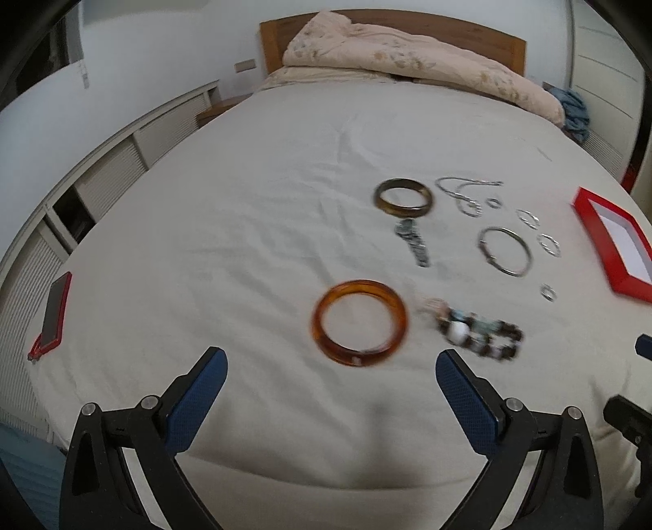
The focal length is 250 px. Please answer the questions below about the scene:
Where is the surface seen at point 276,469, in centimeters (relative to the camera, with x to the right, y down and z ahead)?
(-3.7, 13.0, 13.0)

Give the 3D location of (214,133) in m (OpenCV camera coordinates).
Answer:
(-0.360, -0.443, 0.622)

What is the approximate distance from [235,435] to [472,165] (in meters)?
0.485

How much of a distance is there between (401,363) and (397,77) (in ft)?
4.658

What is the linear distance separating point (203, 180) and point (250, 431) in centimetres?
42.3

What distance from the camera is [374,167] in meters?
0.350

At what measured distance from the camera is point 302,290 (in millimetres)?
220

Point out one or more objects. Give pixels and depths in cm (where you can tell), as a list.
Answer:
- beaded bracelet (477,332)
- blue cloth (575,114)
- small watch (413,241): 24.7 cm
- red case (53,312)
- dark bangle (404,198)
- bunched pink quilt (408,69): 89.7 cm

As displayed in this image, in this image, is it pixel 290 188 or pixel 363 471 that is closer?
pixel 363 471

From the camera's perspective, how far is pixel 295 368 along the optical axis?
0.177 metres

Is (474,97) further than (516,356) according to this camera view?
Yes

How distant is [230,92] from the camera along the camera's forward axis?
148.8 cm

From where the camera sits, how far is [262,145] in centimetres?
46.3

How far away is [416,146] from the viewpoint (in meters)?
0.398

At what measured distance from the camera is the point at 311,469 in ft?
0.425

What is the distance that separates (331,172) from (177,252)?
0.796 ft

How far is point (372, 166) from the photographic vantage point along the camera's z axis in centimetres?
35.2

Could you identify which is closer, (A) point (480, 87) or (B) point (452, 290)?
(B) point (452, 290)
